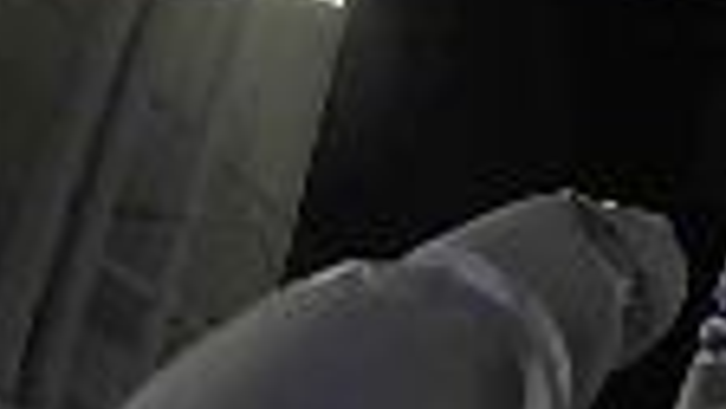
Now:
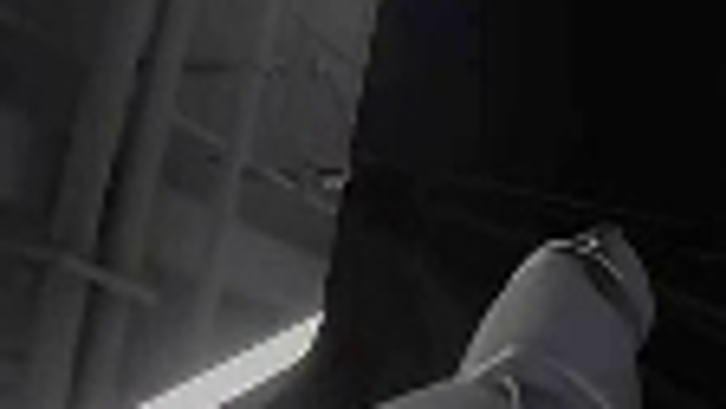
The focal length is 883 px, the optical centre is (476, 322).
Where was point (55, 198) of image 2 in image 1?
out of view
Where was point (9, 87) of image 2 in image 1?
out of view
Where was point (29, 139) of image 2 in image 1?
out of view
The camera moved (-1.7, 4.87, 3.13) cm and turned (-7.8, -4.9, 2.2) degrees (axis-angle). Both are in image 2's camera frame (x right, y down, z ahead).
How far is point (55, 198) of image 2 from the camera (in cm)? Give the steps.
Match in image 1: out of view, so can't triangulate
Estimated depth ≈ 266.6 cm
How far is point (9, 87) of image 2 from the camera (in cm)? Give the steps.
Match in image 1: out of view, so can't triangulate
Estimated depth ≈ 243.8 cm
